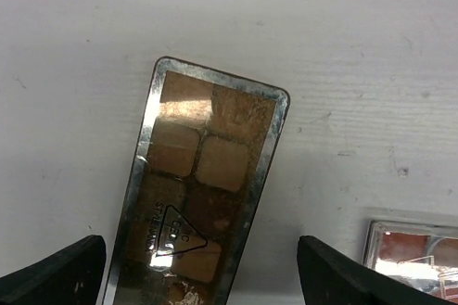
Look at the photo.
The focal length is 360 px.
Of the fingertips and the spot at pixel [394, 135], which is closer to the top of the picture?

The spot at pixel [394, 135].

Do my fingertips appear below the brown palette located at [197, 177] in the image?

Yes.

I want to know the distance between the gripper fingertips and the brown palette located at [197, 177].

27 millimetres.

